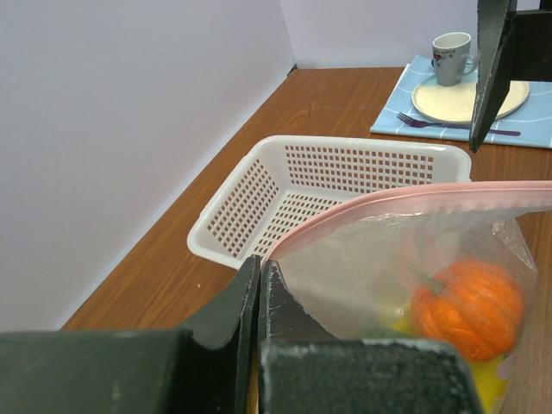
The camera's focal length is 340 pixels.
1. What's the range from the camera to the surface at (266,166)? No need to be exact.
612 millimetres
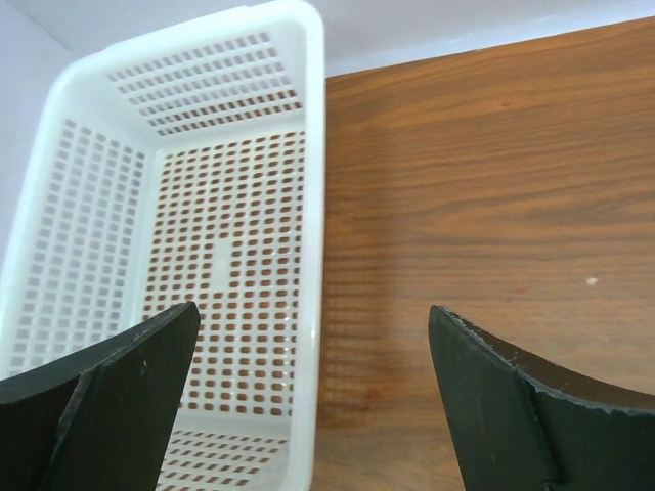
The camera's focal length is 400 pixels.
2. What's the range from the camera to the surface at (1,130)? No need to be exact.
320 millimetres
